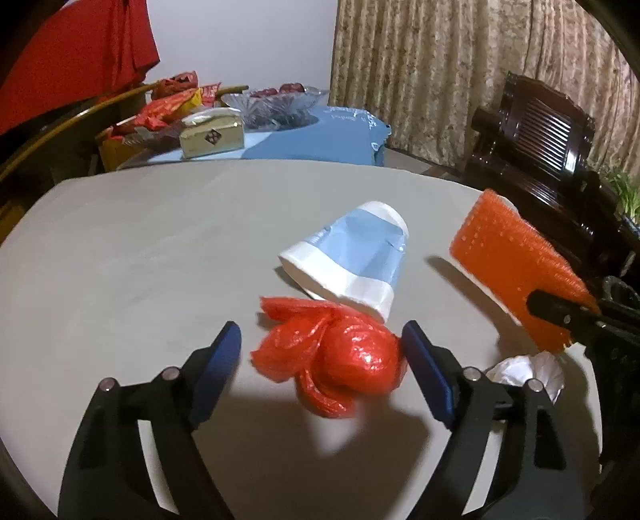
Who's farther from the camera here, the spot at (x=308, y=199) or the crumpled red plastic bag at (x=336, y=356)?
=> The spot at (x=308, y=199).
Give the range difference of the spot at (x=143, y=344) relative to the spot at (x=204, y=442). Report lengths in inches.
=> 1.5 in.
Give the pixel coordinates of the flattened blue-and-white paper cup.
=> (x=352, y=256)
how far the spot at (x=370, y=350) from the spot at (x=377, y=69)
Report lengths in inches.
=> 89.6 in.
